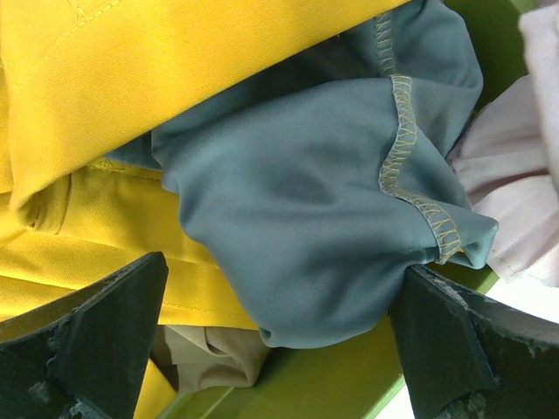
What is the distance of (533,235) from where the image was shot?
0.487ft

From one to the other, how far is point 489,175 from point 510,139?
0.016 meters

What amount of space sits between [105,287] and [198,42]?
0.077 metres

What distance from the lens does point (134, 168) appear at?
18.1 cm

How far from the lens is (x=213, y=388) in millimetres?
264

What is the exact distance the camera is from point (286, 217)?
120 millimetres

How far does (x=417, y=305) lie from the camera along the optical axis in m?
0.111

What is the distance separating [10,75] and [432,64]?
16.0cm

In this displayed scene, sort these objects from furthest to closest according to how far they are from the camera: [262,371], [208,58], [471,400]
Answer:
[262,371] > [208,58] > [471,400]

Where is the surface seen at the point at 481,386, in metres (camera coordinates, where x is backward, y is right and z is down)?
(-0.077, 0.042, 0.037)

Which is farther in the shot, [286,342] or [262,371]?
[262,371]

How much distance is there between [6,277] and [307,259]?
0.163 m

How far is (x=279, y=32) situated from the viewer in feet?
0.383

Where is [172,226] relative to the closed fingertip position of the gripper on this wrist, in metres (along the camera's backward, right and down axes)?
(-0.038, -0.051, -0.011)

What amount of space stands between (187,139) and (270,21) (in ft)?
0.159

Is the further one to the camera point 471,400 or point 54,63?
point 54,63

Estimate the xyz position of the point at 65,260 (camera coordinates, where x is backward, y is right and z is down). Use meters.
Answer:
(-0.191, -0.109, 0.026)

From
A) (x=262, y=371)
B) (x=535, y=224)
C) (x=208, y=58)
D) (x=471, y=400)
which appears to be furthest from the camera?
(x=262, y=371)

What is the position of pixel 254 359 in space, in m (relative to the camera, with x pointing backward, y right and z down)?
(-0.217, -0.014, 0.087)

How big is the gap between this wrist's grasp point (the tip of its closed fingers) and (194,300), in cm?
7.3

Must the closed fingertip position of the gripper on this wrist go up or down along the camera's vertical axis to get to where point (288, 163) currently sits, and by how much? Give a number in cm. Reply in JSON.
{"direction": "up", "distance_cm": 3.4}

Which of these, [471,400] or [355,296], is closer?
[471,400]

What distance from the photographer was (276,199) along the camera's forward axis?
123mm

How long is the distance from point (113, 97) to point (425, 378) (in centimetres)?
12.8

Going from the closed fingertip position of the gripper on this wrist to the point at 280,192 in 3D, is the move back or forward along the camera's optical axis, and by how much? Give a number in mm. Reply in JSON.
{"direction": "back", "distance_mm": 25}

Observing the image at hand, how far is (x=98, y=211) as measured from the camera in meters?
0.176

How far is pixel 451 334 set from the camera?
0.297 ft
